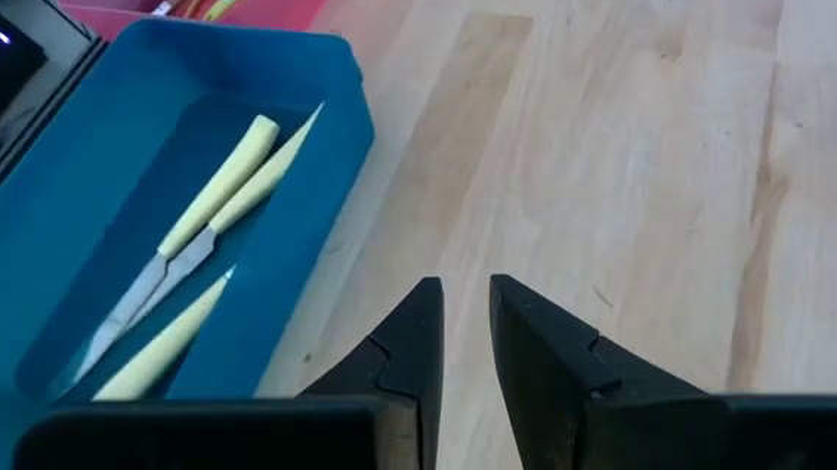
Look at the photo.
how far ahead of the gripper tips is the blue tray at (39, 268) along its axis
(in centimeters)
About 17.9 cm
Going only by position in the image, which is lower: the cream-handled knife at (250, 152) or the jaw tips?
The jaw tips
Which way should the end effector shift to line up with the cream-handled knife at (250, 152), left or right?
Left
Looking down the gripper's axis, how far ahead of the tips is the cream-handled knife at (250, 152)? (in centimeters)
About 20.8 cm
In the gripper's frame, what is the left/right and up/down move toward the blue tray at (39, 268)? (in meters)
Left 0.256 m, down 0.086 m
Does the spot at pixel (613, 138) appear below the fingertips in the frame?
No
